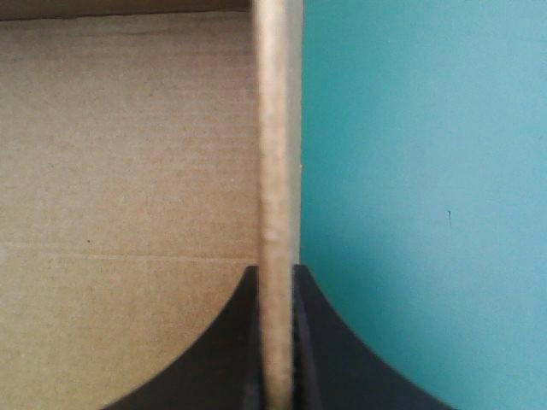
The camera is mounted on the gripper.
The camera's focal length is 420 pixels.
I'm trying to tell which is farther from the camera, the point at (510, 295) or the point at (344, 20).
the point at (344, 20)
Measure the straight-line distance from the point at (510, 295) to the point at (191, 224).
~9.3 inches
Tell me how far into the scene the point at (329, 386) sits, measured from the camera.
~2.6 inches
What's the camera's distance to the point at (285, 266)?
~2.9 inches
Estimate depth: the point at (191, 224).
~6.8 inches
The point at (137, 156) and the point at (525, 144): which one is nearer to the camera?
the point at (137, 156)
